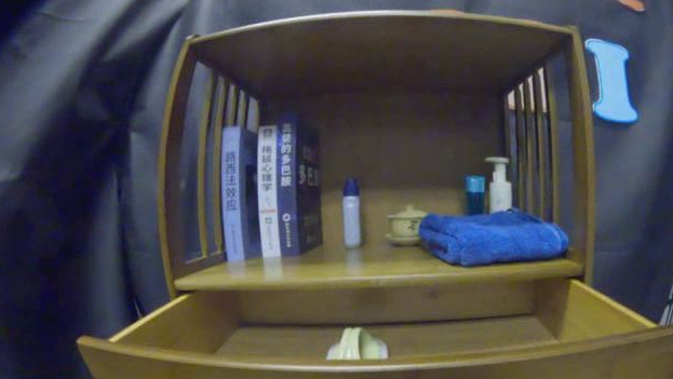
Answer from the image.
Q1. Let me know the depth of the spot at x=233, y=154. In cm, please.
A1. 60

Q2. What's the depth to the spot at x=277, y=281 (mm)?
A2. 413

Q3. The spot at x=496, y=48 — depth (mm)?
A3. 507

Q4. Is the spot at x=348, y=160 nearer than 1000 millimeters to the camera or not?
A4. yes

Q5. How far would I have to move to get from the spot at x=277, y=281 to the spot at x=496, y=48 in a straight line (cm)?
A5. 52

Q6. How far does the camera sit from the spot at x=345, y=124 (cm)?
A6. 76

